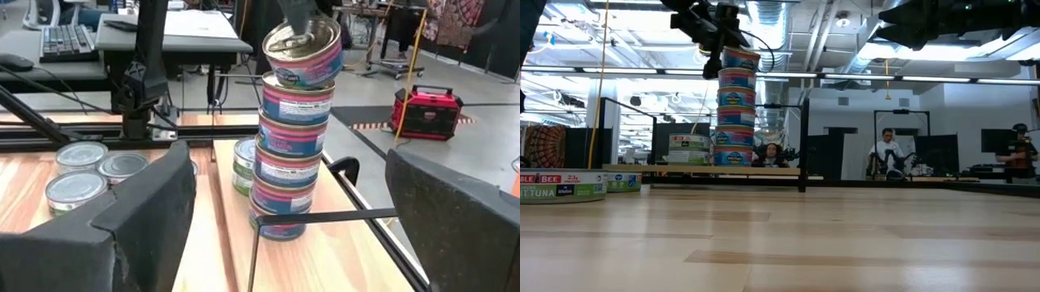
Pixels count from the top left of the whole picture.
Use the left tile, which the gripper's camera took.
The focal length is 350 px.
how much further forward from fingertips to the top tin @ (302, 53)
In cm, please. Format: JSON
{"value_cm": 26.9}
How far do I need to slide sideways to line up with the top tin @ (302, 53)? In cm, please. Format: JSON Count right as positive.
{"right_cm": 3.2}
